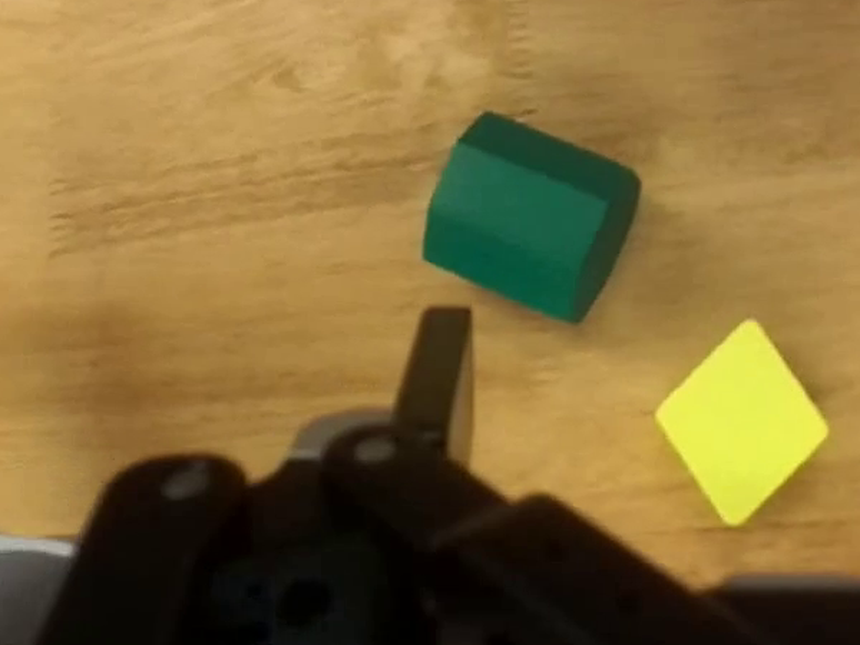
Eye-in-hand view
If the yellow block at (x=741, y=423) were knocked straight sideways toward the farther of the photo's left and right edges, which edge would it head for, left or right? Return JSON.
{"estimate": "left"}
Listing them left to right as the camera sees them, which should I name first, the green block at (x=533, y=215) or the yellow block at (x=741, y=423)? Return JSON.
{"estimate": "the green block"}
